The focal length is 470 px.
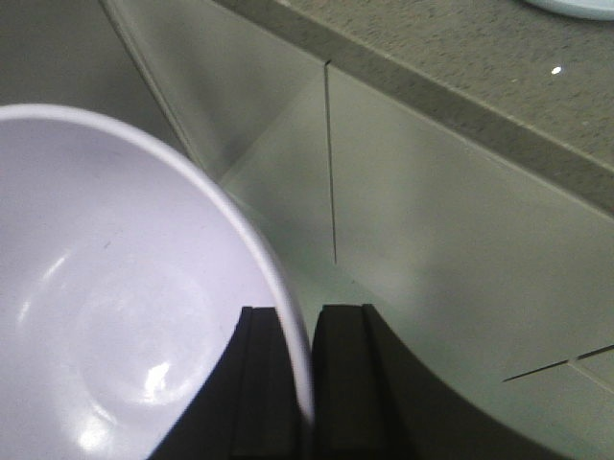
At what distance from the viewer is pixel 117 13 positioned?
70.5 cm

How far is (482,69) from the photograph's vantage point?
1.266 feet

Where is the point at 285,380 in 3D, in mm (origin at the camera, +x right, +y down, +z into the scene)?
(-3, 29, 83)

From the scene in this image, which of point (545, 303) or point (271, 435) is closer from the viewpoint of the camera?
point (271, 435)

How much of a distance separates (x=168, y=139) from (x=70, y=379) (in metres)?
0.919

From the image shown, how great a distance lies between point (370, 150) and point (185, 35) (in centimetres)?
29.8

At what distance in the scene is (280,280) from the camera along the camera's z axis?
9.2 centimetres

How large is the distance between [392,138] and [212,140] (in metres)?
0.498

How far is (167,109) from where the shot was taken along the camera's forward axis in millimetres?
937

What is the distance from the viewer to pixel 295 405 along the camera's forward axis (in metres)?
0.080

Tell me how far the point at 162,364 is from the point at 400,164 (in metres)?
0.429

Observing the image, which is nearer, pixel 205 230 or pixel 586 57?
pixel 205 230

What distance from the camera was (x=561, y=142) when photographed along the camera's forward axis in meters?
0.353

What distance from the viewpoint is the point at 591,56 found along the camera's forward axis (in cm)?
38.2

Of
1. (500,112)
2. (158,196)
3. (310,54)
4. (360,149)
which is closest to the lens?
(158,196)

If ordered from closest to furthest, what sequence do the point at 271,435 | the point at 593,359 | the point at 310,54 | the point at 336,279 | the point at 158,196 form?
1. the point at 271,435
2. the point at 158,196
3. the point at 310,54
4. the point at 593,359
5. the point at 336,279

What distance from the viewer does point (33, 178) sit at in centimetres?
12.7

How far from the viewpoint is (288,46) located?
0.495 metres

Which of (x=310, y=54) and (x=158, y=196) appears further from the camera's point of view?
(x=310, y=54)

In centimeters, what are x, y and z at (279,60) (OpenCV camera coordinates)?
(-2.8, -17.1, 53.0)

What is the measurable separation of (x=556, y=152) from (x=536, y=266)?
0.666ft

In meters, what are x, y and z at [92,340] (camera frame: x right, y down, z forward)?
(-0.069, 0.041, 0.155)

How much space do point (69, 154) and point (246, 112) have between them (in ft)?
1.993
